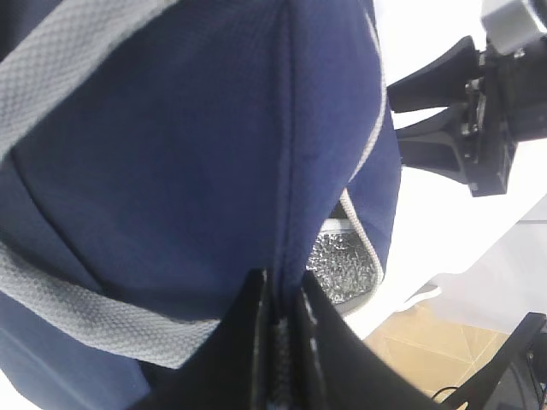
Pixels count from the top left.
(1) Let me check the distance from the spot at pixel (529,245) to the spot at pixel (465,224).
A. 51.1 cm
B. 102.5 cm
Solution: A
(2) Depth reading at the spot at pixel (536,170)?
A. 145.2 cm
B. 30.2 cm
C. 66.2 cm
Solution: C
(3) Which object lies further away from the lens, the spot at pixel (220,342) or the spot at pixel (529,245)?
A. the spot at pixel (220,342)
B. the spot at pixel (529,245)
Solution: B
